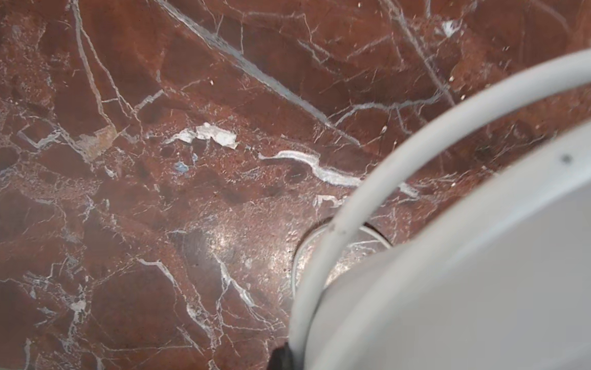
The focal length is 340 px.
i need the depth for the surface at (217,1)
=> About 24.1 cm.
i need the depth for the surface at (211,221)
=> About 27.9 cm.
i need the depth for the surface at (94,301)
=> About 29.9 cm.
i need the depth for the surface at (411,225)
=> About 27.4 cm.
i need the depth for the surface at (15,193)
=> About 27.9 cm.
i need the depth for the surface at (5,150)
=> About 27.1 cm.
